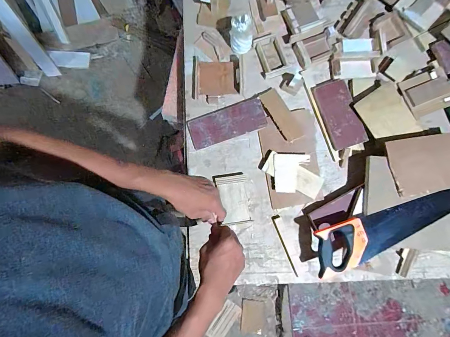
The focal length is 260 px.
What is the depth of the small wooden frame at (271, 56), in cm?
77.4
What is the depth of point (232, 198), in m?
0.73
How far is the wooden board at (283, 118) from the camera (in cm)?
76.3
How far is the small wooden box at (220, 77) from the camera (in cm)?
77.2
